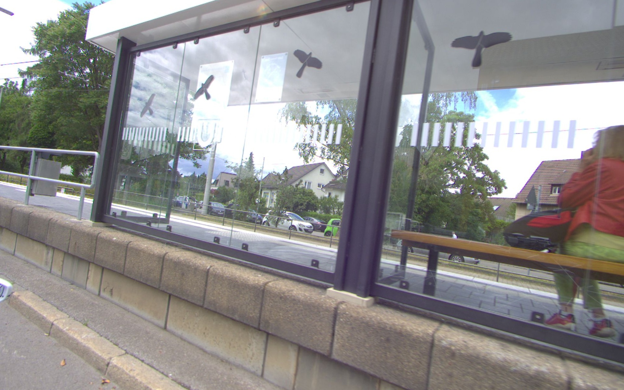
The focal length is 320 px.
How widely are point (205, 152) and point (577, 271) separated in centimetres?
313

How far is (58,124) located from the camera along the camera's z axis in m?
33.1

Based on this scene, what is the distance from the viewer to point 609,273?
1.77 m

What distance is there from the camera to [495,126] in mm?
1974

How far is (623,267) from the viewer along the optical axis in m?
1.78

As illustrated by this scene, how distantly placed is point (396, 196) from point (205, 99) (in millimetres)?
2238

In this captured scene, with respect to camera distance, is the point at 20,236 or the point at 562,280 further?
the point at 20,236

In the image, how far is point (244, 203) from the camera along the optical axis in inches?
840

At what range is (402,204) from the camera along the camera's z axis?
2.28 meters

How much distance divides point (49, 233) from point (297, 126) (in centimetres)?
371

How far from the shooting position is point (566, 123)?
1.74 metres

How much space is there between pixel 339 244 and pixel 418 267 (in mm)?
11342

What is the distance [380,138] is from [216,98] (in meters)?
1.83

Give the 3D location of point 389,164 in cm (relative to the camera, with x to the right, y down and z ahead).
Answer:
(51, -25, 215)

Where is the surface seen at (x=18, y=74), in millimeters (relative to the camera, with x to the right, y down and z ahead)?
(-30823, -12964, 33494)

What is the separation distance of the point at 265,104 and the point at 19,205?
5.49m

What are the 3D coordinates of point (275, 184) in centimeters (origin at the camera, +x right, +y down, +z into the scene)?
(-224, -108, 1884)

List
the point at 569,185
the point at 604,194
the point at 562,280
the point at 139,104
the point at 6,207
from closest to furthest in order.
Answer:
the point at 604,194 < the point at 569,185 < the point at 562,280 < the point at 6,207 < the point at 139,104

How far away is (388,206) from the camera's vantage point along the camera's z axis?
2197 millimetres

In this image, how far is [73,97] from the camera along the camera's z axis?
26.8m

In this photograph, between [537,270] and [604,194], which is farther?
[537,270]

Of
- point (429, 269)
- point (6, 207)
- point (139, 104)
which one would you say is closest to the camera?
point (429, 269)

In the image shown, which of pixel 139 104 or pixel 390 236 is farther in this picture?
pixel 139 104
